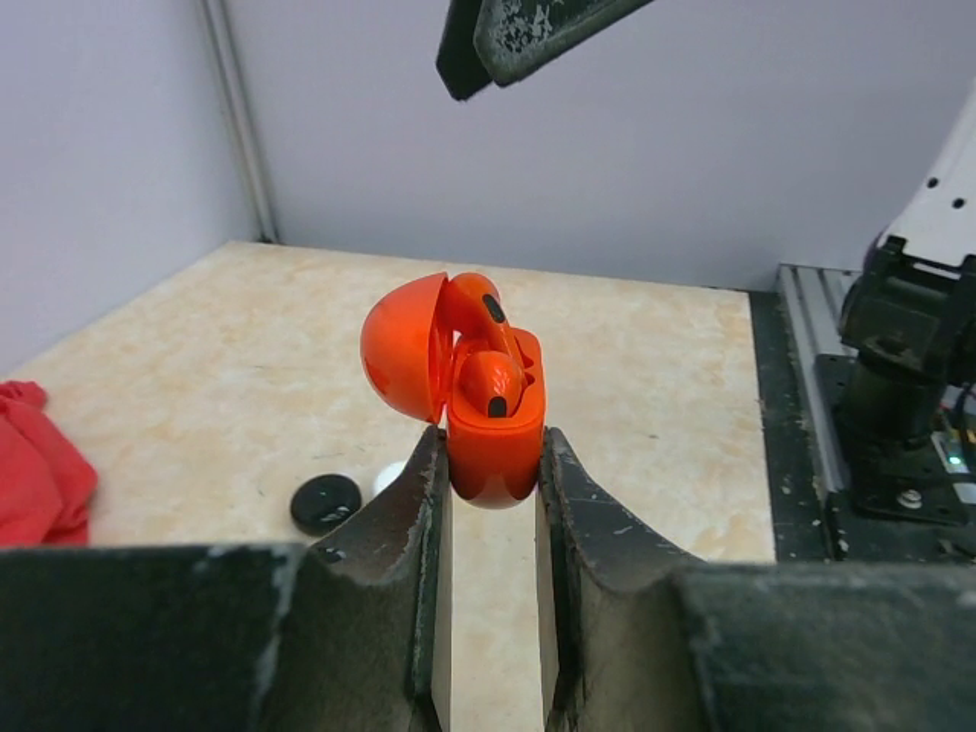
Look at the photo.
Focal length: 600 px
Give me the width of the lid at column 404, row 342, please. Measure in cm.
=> ~1.8cm.
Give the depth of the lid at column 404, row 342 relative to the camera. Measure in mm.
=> ~111mm.
